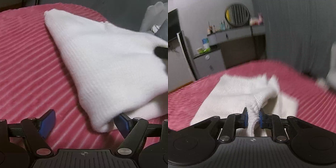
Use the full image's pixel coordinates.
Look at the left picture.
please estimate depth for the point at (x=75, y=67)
0.160 m

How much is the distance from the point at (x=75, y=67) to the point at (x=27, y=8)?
0.348 m

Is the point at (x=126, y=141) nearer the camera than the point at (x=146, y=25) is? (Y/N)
Y

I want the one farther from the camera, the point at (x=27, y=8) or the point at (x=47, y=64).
The point at (x=27, y=8)

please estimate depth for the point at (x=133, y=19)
0.976 m

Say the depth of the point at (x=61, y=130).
0.159 m

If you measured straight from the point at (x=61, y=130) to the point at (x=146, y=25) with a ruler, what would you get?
0.828 m

